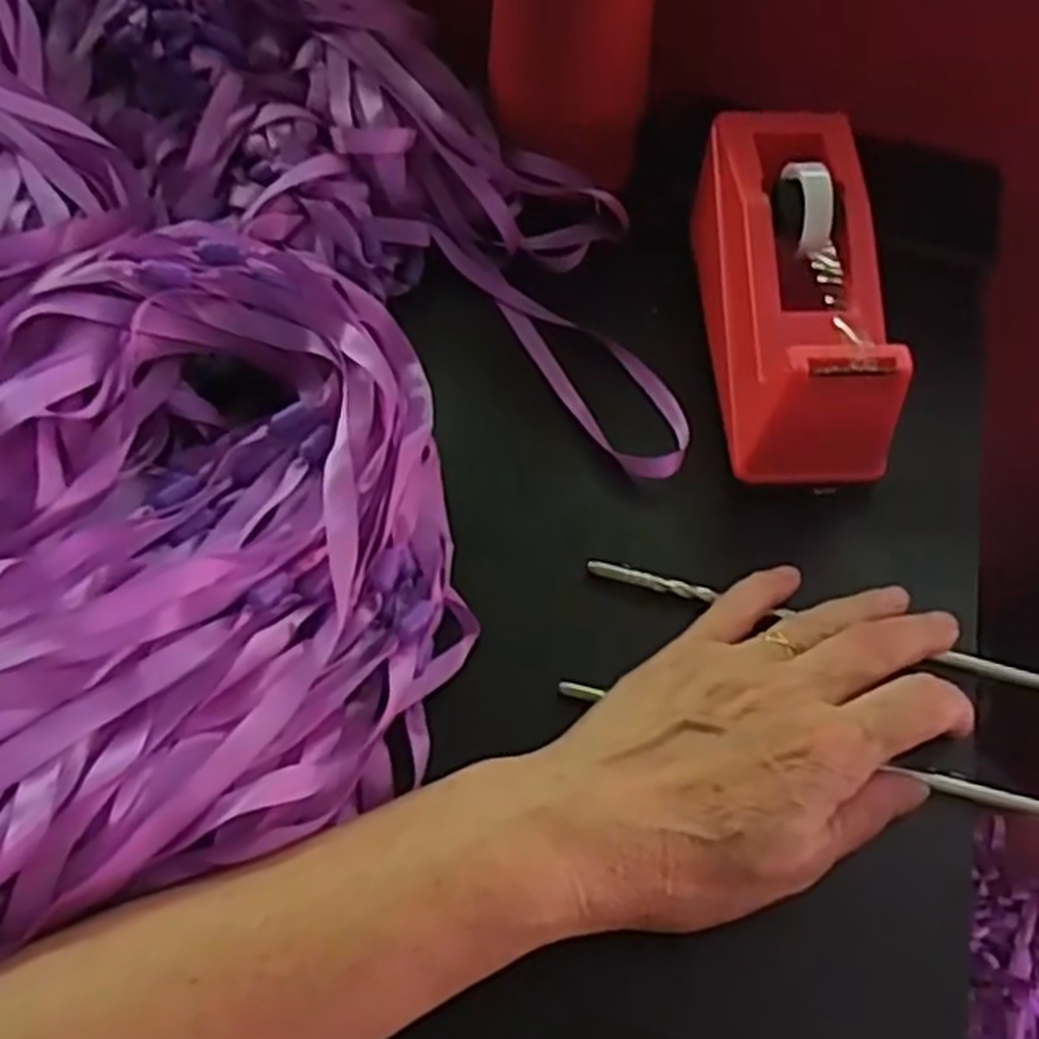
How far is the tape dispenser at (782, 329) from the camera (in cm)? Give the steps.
Edges: (767, 111), (834, 484)
Real size ~ 15.5 cm
Apparent size = sqrt((834 - 767)**2 + (484 - 111)**2) = 379 px
Focal length ~ 950 px
Depth = focal length * real size / apparent size = 950 * 15.5 / 379 = 38.9 cm
